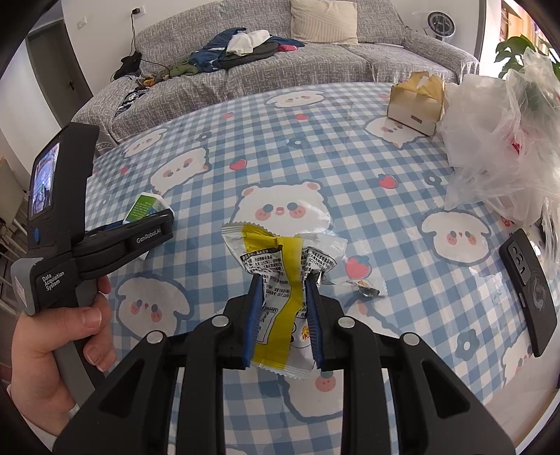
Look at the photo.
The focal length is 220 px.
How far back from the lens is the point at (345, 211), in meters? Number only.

0.212

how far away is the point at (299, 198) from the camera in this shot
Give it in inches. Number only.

8.9

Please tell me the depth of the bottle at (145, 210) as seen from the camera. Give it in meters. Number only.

0.189

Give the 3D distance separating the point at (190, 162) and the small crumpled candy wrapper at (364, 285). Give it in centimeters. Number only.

28.1

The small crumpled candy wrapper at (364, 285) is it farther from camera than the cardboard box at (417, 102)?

No

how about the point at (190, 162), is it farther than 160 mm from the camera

Yes

